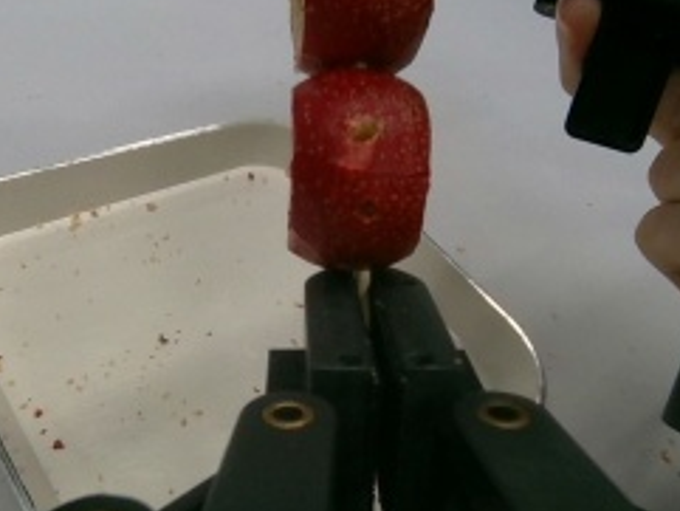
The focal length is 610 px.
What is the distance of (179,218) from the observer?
0.702 feet

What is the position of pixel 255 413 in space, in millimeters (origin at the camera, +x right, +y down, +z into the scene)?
(-10, 18, 70)

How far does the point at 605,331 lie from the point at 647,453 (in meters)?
0.052

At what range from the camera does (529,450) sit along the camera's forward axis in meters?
0.063

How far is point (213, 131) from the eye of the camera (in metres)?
0.227

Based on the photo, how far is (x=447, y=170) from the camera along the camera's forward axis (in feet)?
0.956

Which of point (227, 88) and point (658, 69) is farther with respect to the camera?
point (227, 88)

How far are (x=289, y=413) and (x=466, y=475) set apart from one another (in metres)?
0.021

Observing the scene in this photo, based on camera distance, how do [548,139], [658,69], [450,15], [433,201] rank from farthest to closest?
[450,15], [548,139], [433,201], [658,69]

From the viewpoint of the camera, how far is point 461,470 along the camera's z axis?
67 mm

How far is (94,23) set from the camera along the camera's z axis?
28.9 cm

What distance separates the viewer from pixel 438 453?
0.238 feet

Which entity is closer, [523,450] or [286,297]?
[523,450]

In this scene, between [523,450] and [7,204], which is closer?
[523,450]

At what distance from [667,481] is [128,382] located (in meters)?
0.174

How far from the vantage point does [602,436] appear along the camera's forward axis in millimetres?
209

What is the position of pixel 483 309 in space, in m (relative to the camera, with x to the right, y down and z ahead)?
(0.048, 0.018, 0.209)

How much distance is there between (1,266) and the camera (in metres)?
0.179

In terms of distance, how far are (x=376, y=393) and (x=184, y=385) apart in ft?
0.346

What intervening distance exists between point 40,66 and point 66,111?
0.032m

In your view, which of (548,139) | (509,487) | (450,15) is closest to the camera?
(509,487)

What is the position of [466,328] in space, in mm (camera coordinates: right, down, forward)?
(43, 25, 213)

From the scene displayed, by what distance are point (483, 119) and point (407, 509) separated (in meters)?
0.287
